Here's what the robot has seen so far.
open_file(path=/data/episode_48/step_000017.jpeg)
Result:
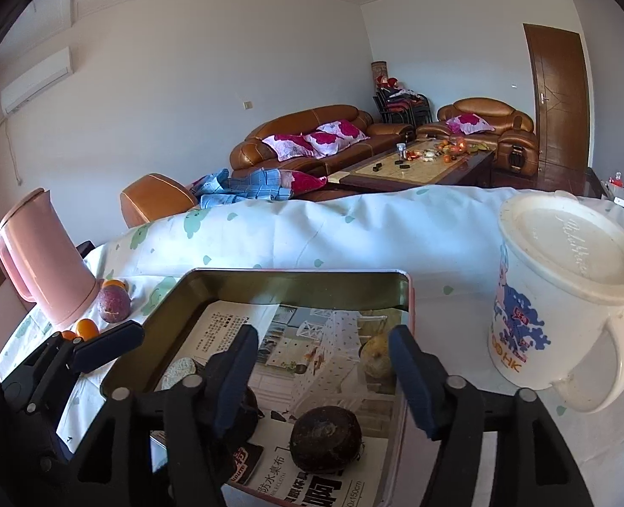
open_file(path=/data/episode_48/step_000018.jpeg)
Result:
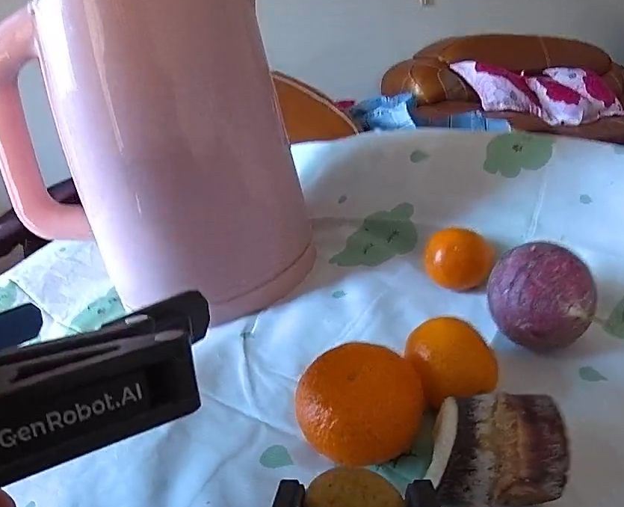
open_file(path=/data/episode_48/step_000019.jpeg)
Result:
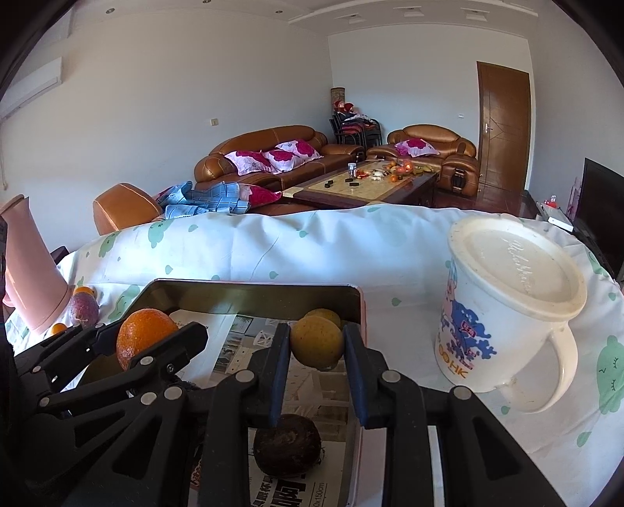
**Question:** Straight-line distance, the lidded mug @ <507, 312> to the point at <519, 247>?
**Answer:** Close to 63 mm.

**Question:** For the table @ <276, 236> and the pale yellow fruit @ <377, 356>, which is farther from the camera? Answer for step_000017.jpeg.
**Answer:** The table is more distant.

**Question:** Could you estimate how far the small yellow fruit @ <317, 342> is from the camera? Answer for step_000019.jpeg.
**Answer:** The small yellow fruit @ <317, 342> sits about 105 mm away.

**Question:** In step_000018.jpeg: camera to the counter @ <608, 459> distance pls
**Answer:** I'd estimate 132 mm.

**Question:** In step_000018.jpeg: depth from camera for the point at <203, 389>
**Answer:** Approximately 212 mm.

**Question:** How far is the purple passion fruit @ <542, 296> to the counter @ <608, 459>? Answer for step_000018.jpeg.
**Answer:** roughly 72 mm

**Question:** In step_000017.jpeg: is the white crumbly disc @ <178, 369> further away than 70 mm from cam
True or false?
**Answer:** True.

